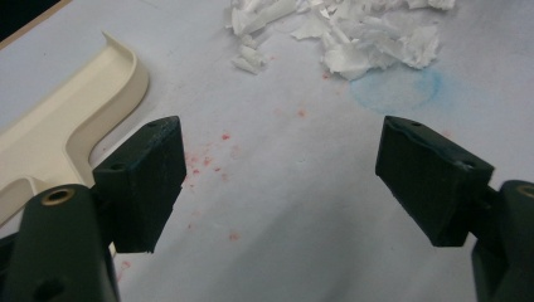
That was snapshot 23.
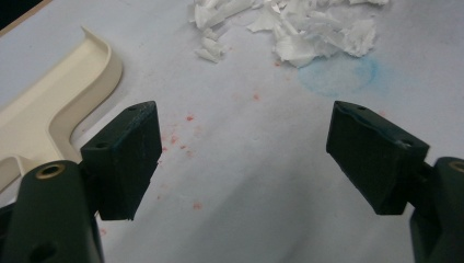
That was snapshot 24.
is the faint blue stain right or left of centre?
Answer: Right
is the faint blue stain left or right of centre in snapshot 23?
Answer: Right
